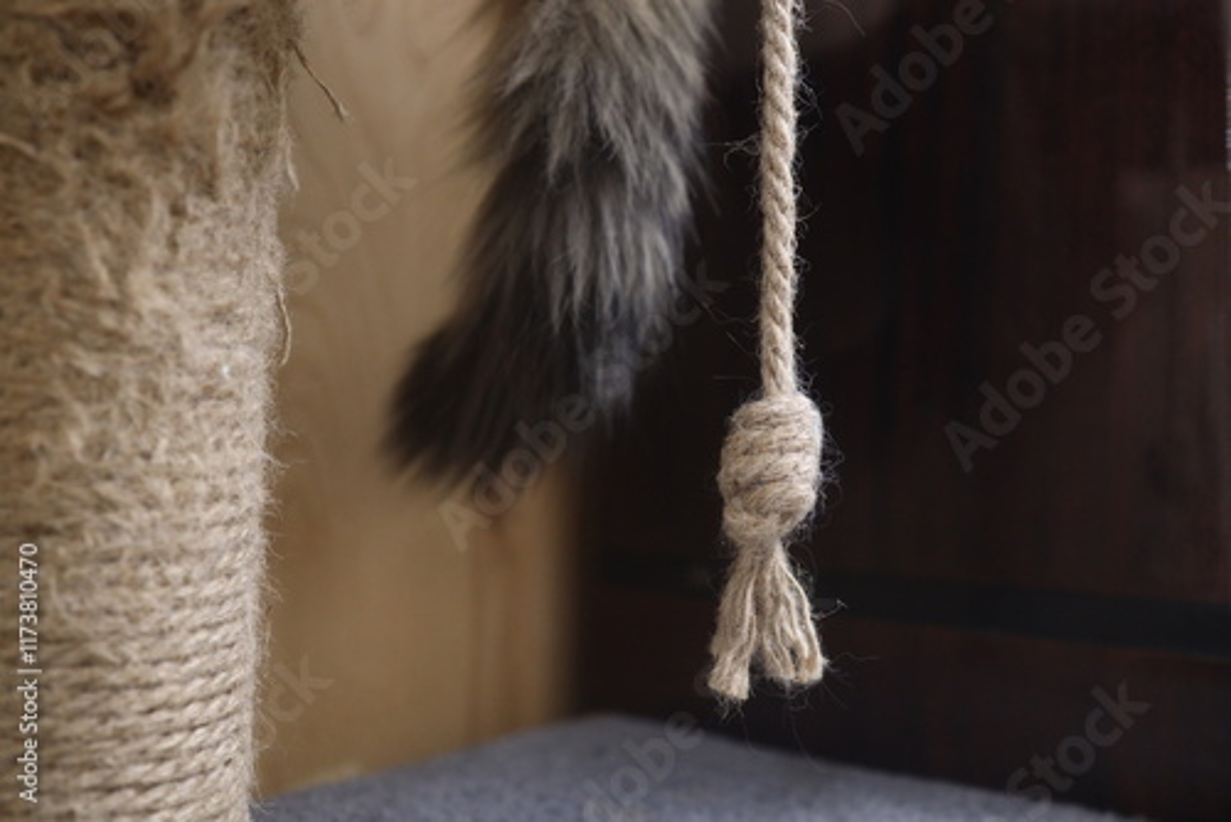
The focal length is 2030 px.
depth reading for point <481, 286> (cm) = 50.6
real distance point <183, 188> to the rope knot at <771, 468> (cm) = 12.9
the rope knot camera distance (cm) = 40.6
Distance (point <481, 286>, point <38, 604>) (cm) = 15.8
